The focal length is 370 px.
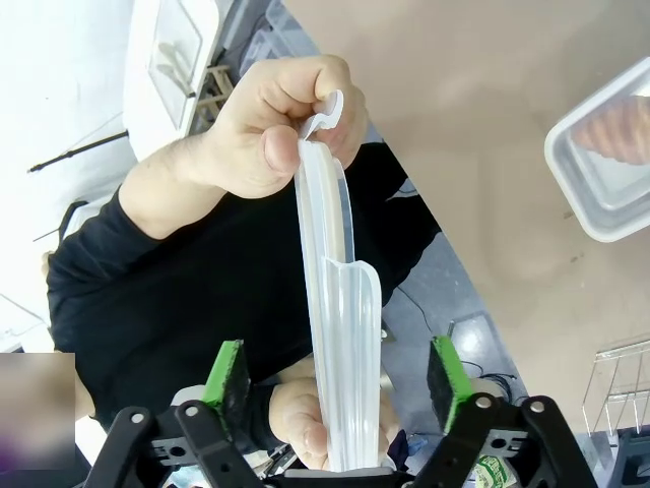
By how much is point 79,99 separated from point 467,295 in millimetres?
2237

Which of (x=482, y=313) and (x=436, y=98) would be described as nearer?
(x=436, y=98)

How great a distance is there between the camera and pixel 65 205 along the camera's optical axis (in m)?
2.233

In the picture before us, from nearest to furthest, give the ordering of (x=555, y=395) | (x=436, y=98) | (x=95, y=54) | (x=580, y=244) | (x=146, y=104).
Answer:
1. (x=580, y=244)
2. (x=436, y=98)
3. (x=555, y=395)
4. (x=146, y=104)
5. (x=95, y=54)

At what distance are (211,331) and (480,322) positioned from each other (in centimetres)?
148.8

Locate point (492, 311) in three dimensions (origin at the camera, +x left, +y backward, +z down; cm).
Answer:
(-25.7, -52.2, 10.3)

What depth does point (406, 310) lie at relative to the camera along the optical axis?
2020 mm

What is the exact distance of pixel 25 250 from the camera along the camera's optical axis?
2264 millimetres

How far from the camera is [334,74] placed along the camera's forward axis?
17.6 centimetres

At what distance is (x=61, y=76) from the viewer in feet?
4.434

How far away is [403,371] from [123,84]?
2.457 m

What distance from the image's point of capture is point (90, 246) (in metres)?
0.432

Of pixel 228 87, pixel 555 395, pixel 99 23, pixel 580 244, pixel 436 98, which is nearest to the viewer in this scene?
pixel 580 244

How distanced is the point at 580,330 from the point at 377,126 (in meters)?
0.423

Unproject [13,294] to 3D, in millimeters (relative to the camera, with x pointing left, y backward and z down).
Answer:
(2968, -2588, 473)

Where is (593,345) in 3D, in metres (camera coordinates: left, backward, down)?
(-0.372, -0.401, 0.139)

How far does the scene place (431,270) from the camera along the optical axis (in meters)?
1.744

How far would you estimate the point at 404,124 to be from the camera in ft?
1.643

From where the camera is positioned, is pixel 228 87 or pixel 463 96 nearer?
pixel 463 96

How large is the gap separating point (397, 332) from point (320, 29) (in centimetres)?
192.1

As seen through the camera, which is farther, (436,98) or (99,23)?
(99,23)

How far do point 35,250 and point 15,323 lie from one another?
60.38 inches

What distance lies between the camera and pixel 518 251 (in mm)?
450
